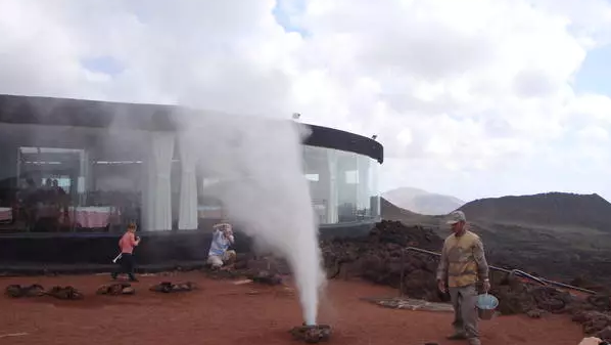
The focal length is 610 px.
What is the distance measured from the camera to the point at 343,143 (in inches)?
818

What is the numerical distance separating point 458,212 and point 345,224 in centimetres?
1266

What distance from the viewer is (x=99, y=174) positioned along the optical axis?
51.4ft

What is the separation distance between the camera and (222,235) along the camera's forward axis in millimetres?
15164

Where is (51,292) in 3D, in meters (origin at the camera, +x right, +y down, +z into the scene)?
(-4.54, 2.14, 10.88)

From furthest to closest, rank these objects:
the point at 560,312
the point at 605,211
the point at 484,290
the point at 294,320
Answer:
the point at 605,211 → the point at 560,312 → the point at 294,320 → the point at 484,290

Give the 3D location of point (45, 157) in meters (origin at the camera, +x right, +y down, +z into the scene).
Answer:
(-6.59, -0.39, 15.39)

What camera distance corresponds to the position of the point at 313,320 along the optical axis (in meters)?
8.54

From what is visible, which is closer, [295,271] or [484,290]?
[484,290]

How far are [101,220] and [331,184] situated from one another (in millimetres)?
7970

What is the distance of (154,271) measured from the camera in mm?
15119

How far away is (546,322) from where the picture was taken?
10139 mm

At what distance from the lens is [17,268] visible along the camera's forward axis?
46.8 ft

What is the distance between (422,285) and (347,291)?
5.44 feet

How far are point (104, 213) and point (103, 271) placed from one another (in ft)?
5.08

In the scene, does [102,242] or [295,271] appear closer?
[295,271]

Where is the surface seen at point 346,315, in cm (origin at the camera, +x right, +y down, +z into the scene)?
(68, 234, 989)

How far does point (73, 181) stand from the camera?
15.5 m

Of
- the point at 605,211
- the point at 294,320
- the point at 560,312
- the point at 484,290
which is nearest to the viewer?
the point at 484,290

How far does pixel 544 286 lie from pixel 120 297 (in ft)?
28.9

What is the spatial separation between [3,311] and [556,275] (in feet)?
52.9

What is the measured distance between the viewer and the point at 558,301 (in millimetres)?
11515

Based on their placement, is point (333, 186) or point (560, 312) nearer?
point (560, 312)
